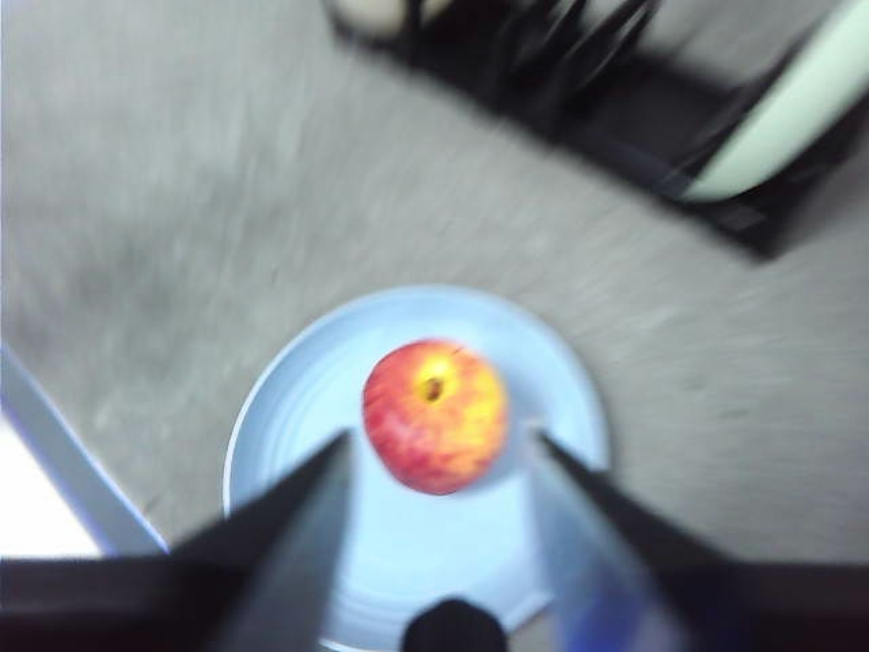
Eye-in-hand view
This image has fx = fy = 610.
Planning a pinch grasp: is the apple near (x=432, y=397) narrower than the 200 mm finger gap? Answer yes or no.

yes

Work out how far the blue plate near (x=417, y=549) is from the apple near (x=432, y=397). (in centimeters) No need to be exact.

It's about 9 cm.

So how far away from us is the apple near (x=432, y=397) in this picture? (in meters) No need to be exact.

The depth is 0.29 m.

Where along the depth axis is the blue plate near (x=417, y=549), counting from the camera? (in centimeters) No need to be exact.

Depth: 32 cm.

